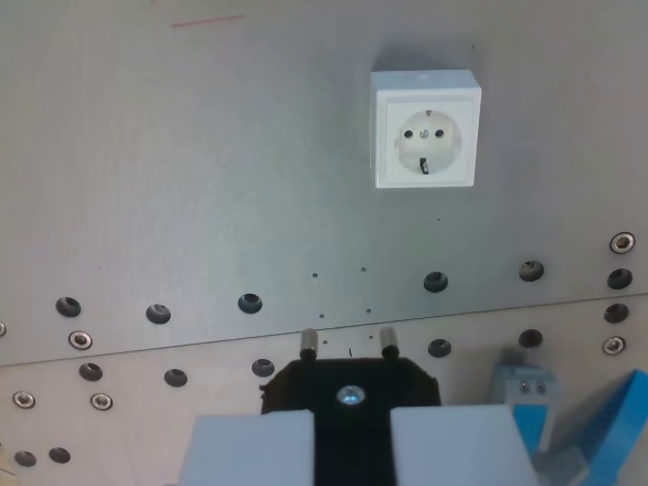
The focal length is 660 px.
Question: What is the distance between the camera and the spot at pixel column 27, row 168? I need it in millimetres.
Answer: About 463 millimetres

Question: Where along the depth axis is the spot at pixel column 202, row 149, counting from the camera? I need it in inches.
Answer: About 17.8 inches

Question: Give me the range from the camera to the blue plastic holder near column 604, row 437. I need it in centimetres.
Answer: About 53.1 centimetres

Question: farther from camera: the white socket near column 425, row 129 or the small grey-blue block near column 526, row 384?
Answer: The small grey-blue block

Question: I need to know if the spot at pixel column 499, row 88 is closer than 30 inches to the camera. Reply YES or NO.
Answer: YES

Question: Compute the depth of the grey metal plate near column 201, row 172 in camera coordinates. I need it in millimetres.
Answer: About 460 millimetres

